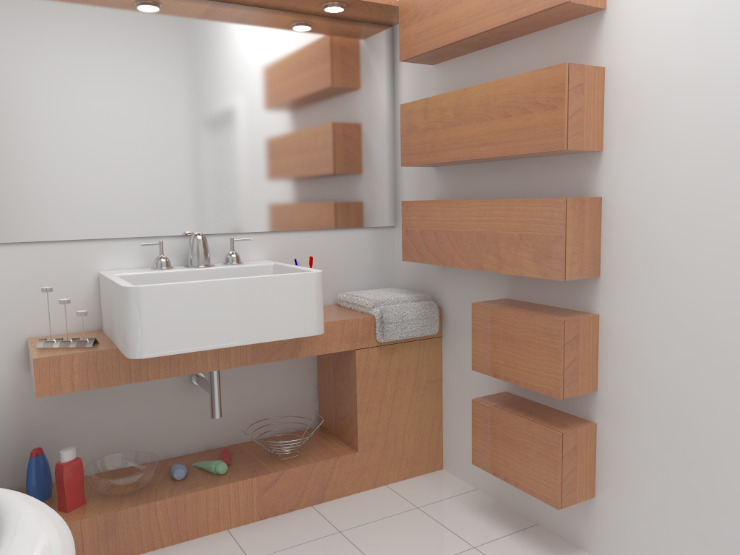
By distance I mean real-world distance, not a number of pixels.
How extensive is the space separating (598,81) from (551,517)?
146 centimetres

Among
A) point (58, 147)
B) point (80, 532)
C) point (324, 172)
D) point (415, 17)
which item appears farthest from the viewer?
point (324, 172)

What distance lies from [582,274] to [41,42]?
1933 millimetres

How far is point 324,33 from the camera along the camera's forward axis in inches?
106

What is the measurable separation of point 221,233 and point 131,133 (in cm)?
50

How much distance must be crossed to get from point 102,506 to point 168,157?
1249 millimetres

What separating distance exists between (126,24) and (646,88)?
5.78ft

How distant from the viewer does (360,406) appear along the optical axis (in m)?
2.53

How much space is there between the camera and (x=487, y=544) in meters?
2.16

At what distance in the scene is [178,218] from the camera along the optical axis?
245 centimetres

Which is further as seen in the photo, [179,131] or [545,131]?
[179,131]

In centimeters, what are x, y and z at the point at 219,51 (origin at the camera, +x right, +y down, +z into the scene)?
(-58, -87, 247)

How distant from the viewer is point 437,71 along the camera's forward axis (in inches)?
102

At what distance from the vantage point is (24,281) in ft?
7.26

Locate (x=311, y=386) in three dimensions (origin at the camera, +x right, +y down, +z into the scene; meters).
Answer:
(-0.26, 0.48, 2.82)

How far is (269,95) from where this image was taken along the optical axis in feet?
8.49

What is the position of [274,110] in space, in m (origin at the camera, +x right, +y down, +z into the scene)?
(-0.39, -0.68, 2.60)

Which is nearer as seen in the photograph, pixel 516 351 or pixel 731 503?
pixel 731 503

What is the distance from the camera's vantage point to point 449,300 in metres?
2.64

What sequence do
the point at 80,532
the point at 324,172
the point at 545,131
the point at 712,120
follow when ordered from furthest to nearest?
the point at 324,172 → the point at 80,532 → the point at 545,131 → the point at 712,120

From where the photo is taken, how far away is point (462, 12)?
2183 millimetres

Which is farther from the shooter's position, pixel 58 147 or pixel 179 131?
pixel 179 131

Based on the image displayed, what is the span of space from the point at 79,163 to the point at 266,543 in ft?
4.84
